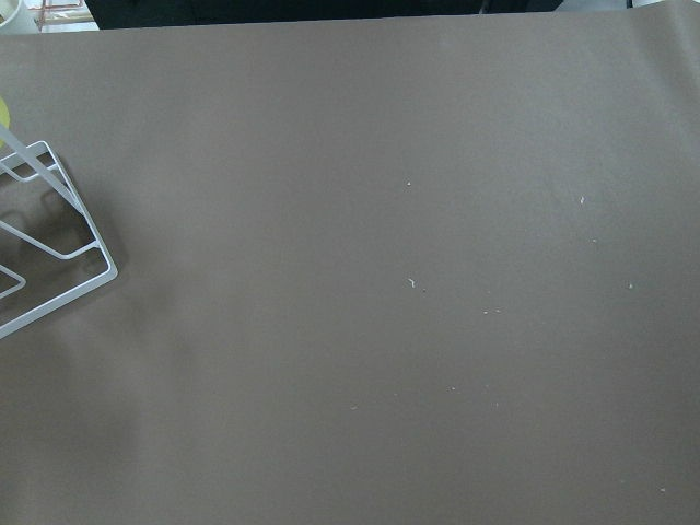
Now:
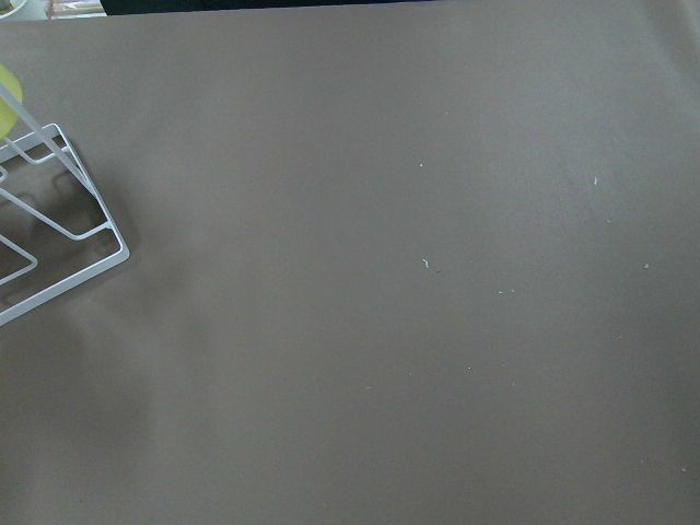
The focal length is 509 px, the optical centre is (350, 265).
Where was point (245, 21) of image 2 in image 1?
[235, 36]
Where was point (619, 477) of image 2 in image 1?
[599, 497]
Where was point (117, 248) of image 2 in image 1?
[105, 268]
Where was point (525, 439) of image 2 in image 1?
[507, 459]
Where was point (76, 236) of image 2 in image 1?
[64, 256]
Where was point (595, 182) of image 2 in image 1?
[582, 201]
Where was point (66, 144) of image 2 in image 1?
[54, 162]
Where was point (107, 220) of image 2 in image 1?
[95, 239]
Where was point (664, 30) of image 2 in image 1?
[653, 46]
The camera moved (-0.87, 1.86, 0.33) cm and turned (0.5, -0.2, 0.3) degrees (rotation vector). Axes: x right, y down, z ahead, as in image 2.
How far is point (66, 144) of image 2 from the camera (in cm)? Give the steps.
Match in image 1: (54, 162)
Lens distortion: small
Without the rotation = (54, 162) rotated by (-0.5, 0.2, -0.3) degrees = (56, 168)
Disparity in y = 168 − 144 = 24 px
Pixels from centre = 168 − 265 = -97 px
Depth = (focal length × move down − pixels from centre × move ahead) ÷ disparity = (509 × 1.86 − (-97) × 0.33) ÷ 24 = (946.74 − (-32.01)) ÷ 24 = 978.75 ÷ 24 = 40.8 cm
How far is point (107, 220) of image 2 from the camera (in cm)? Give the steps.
Match in image 1: (95, 239)
Lens distortion: small
Without the rotation = (95, 239) rotated by (-0.5, 0.2, -0.3) degrees = (97, 245)
Disparity in y = 245 − 220 = 25 px
Pixels from centre = 245 − 265 = -20 px
Depth = (focal length × move down − pixels from centre × move ahead) ÷ disparity = (509 × 1.86 − (-20) × 0.33) ÷ 25 = (946.74 − (-6.6)) ÷ 25 = 953.34 ÷ 25 = 38.1 cm
